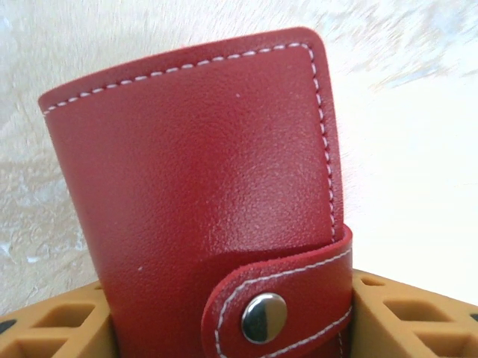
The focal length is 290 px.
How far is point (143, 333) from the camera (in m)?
0.06
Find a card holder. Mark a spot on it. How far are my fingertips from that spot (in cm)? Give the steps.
Where the fingertips would meet: at (238, 283), depth ~ 9.4 cm
Card holder: at (202, 186), depth ~ 5.6 cm
Forward = object depth - fingertip depth = 5.6 - 9.4 = -3.8 cm
Right of the fingertips ~ -0.7 cm
Down from the fingertips ~ -3.3 cm
Total distance = sqrt(forward**2 + right**2 + down**2) = sqrt((-3.8)**2 + (-0.7)**2 + (-3.3)**2) = 5.1 cm
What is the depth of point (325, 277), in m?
0.06
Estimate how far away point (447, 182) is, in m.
0.13
